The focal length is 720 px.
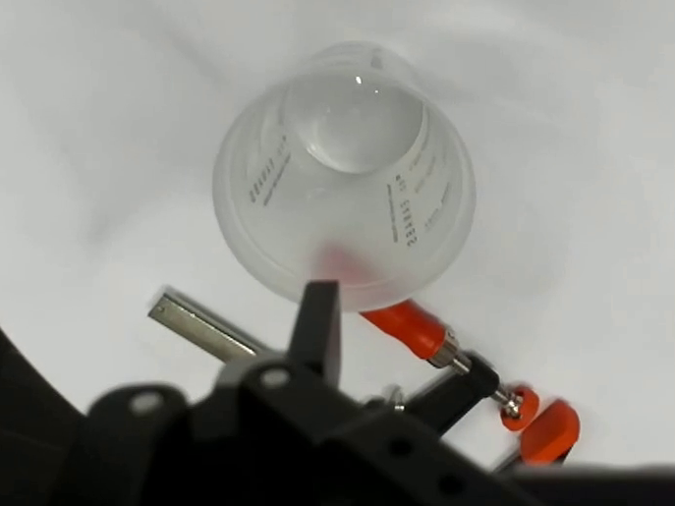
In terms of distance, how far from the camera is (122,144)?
361mm

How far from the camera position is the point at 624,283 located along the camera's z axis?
1.270 ft

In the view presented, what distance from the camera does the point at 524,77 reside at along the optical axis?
337 millimetres

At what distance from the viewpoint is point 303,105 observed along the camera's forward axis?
0.350 metres

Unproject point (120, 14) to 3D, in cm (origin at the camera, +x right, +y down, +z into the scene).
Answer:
(-9.7, -10.8, 33.1)

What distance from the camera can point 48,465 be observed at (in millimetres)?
1389

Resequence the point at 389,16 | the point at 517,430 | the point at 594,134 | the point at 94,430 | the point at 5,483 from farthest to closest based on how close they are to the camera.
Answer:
the point at 5,483, the point at 517,430, the point at 594,134, the point at 389,16, the point at 94,430

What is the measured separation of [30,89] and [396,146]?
0.572 feet

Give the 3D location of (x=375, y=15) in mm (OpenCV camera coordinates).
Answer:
(18, -110, 328)

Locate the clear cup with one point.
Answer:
[349, 190]

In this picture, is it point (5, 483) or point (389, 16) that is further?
point (5, 483)

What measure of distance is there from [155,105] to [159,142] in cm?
1.9

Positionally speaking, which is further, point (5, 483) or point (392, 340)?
point (5, 483)

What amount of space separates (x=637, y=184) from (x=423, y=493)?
0.318 metres

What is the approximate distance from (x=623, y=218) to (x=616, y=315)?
6.1 cm

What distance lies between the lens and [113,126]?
35.7 cm

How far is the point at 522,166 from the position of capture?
0.359m

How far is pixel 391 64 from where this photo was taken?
337 millimetres
